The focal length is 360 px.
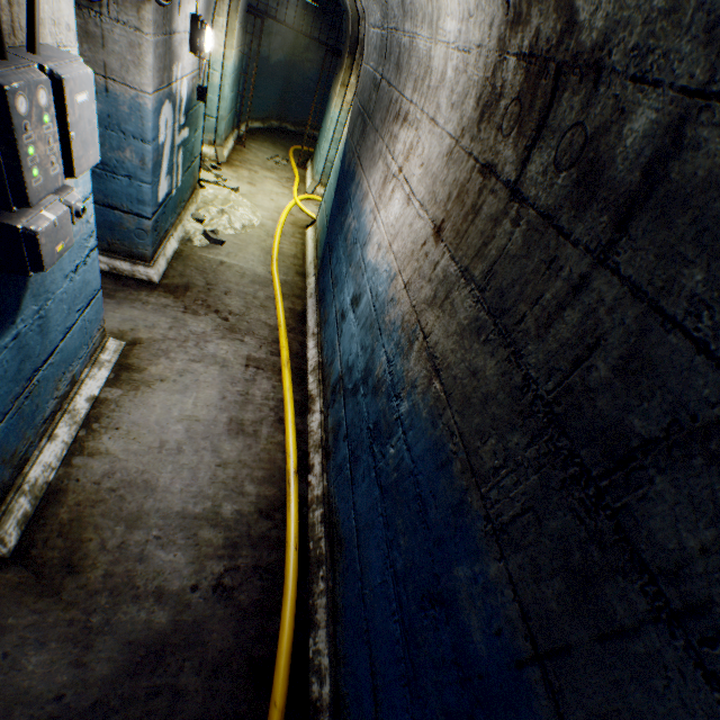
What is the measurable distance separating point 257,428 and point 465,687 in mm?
2179

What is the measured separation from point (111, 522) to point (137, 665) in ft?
2.38

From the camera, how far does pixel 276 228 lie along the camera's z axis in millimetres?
5410

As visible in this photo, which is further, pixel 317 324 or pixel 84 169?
pixel 317 324

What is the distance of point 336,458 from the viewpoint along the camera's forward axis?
243 centimetres

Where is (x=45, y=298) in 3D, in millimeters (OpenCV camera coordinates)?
(-1569, -306, 1796)

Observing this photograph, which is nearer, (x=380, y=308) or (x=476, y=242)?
(x=476, y=242)

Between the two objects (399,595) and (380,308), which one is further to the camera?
(380,308)

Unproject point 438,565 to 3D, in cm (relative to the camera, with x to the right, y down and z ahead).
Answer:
(26, 70, 122)

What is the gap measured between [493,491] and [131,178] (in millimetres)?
3543

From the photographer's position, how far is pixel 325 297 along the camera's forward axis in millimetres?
3801

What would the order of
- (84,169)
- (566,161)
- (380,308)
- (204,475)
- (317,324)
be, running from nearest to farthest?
(566,161), (84,169), (380,308), (204,475), (317,324)

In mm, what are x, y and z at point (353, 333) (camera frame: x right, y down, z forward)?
(-45, -193, 2625)

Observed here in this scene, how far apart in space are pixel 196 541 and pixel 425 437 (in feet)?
5.30

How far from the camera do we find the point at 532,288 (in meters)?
1.05

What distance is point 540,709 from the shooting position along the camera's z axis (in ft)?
2.61

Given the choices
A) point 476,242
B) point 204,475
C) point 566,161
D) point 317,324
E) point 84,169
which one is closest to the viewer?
point 566,161

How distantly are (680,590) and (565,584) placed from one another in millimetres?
233

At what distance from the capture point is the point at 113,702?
1587 millimetres

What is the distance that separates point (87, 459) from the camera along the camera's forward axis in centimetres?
224

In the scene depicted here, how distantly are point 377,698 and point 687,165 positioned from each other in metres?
1.92

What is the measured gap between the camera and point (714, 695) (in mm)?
547

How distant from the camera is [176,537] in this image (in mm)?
2117
